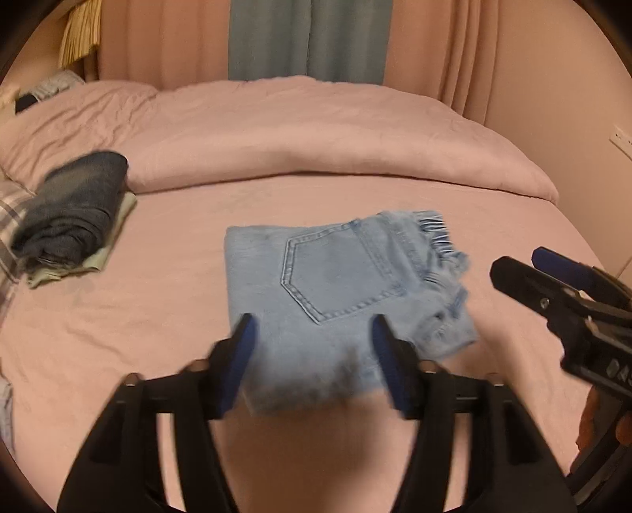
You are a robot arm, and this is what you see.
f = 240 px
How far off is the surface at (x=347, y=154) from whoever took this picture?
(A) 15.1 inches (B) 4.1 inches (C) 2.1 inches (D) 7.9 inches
A
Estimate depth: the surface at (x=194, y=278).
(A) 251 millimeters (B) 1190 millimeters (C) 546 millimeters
A
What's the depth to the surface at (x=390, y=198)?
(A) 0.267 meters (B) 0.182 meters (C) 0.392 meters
C
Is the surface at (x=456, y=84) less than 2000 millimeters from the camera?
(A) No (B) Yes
B
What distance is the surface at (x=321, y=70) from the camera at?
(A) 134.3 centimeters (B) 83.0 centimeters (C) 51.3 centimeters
B
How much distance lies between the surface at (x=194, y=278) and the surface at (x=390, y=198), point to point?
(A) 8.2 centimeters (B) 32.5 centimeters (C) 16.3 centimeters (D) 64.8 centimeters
B
